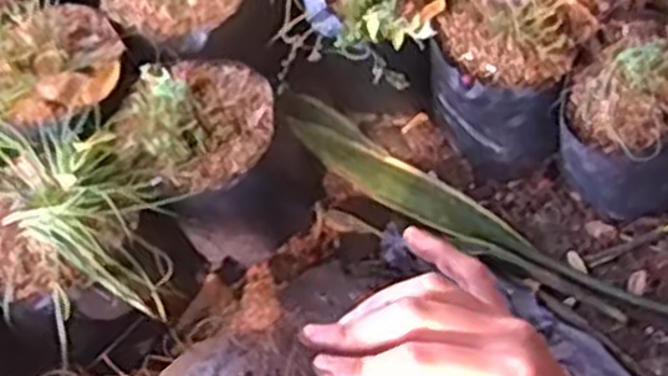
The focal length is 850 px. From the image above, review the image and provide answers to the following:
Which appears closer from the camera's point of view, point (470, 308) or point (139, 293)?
point (470, 308)

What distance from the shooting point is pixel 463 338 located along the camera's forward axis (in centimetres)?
32.4

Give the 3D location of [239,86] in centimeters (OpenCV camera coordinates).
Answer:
(-8.3, -9.1, 80.9)

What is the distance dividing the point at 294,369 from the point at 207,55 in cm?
57.1

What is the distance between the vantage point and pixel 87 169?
0.764 meters

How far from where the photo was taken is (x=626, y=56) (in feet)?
2.362

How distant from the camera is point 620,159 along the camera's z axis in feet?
2.414

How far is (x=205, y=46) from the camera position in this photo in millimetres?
846

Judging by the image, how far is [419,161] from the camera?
906 mm

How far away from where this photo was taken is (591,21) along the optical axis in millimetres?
796

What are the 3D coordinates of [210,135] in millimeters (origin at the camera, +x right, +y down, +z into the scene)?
(-106, -46, 791)

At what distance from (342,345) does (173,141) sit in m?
0.470

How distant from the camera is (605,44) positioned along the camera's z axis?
2.585ft

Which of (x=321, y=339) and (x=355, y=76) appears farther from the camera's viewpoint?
(x=355, y=76)

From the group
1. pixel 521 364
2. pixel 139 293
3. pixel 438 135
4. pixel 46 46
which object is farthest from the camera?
pixel 438 135

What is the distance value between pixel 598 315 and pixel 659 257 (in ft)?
0.286

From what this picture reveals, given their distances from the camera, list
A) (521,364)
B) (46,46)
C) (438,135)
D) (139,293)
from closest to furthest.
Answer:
(521,364)
(139,293)
(46,46)
(438,135)

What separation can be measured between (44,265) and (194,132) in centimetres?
16.5

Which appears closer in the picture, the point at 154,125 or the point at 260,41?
the point at 154,125

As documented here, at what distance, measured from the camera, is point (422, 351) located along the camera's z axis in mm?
313

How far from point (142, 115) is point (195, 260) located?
190 millimetres

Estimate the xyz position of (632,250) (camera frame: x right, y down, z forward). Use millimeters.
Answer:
(301, 63, 828)

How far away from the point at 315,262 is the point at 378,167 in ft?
0.388
